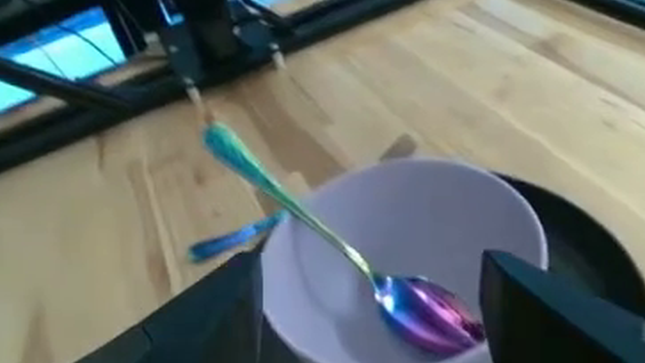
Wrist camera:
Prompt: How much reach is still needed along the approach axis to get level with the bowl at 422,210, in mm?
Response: roughly 238 mm

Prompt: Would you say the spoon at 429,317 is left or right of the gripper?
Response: right

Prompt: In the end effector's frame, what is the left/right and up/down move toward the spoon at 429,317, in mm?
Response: right by 48 mm, down by 133 mm

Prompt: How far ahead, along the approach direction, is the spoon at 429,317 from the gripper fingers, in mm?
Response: roughly 183 mm

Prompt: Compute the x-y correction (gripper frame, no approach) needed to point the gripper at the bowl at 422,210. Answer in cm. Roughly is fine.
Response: right by 5 cm, down by 9 cm

